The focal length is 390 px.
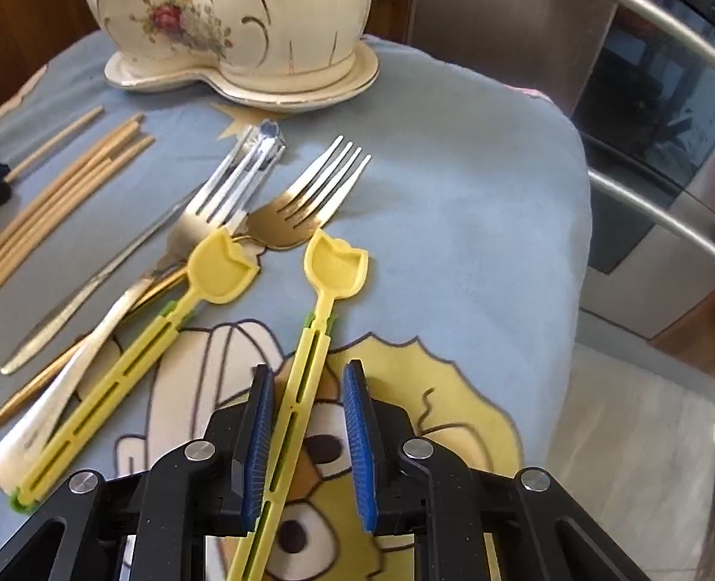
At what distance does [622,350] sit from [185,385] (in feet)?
2.786

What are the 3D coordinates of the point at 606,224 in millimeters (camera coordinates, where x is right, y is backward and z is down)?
(355, -460, -89)

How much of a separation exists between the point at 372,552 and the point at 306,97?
19.3 cm

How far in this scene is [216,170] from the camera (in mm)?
175

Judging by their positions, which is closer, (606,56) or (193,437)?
(193,437)

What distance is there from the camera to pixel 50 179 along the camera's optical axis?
16.4 cm

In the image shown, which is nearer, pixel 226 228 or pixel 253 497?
pixel 253 497

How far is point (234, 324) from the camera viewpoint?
13.7 centimetres

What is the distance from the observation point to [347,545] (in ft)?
0.337

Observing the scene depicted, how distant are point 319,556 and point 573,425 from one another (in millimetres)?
737

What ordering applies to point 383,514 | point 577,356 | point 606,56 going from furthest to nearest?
point 577,356 → point 606,56 → point 383,514

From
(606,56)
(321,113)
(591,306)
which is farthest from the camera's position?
(591,306)

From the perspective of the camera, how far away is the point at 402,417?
0.315 ft

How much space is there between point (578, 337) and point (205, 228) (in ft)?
2.534

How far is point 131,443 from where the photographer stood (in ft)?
0.361

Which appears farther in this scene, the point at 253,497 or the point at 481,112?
the point at 481,112

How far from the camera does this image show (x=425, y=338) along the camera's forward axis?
0.463ft

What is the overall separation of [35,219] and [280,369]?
0.154 metres

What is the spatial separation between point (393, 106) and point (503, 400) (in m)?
0.167

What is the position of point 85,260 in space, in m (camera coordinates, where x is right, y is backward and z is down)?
(-0.121, -0.142, -0.013)

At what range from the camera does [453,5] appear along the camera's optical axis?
1.038 ft

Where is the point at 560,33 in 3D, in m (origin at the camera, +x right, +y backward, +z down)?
(0.219, -0.294, -0.258)

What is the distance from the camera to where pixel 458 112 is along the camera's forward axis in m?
0.211
